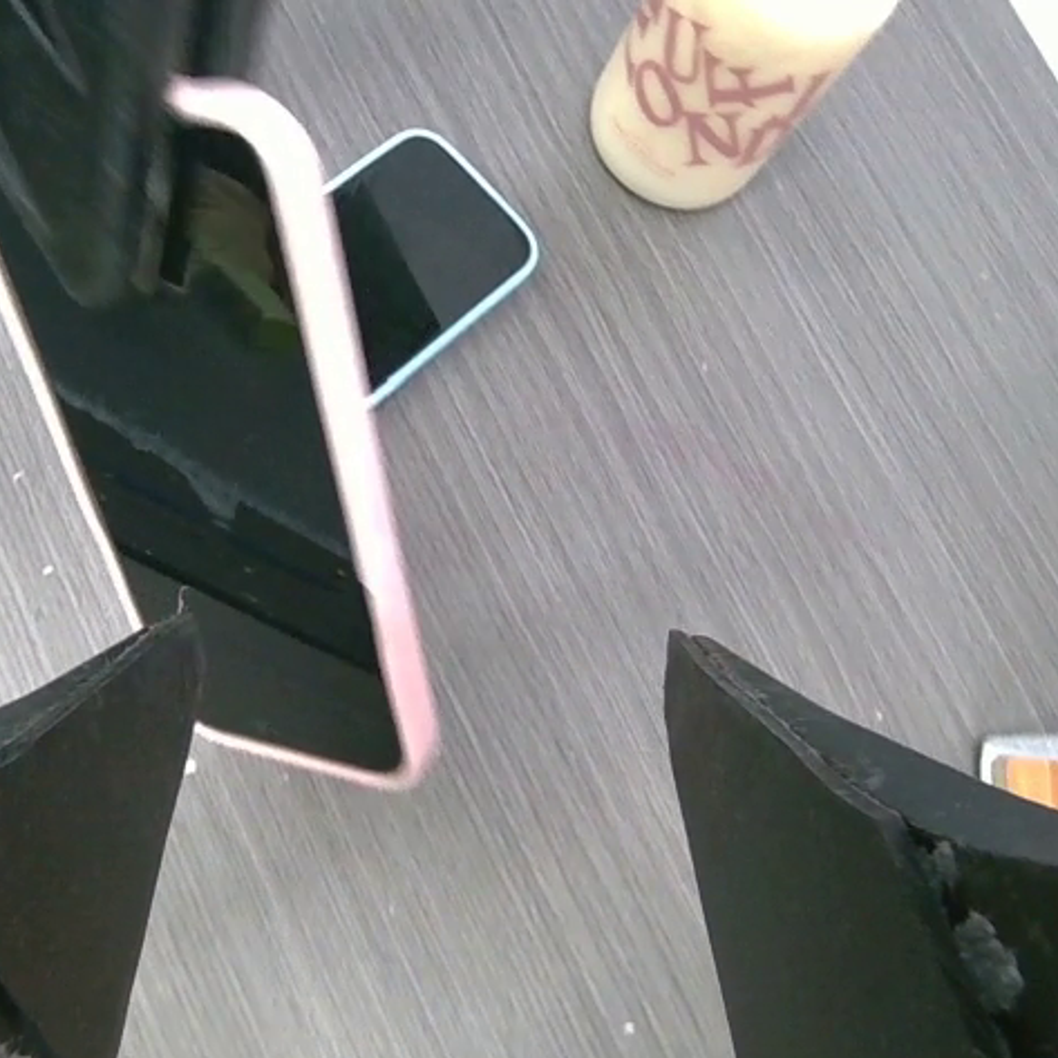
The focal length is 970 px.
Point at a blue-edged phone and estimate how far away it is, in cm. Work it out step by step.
Pixel: (437, 240)
Edge pixels: (333, 179), (463, 330)
Span in the image = sqrt((463 - 333)^2 + (330 - 179)^2) = 199 px
Physical span: about 7.7 cm
Distance = focal length * physical span / span in the image = 970 * 7.7 / 199 = 37.5 cm
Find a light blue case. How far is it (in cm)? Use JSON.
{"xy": [497, 296], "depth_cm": 37.4}
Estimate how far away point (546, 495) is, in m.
0.370
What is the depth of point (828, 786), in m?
0.086
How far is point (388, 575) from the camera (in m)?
0.187
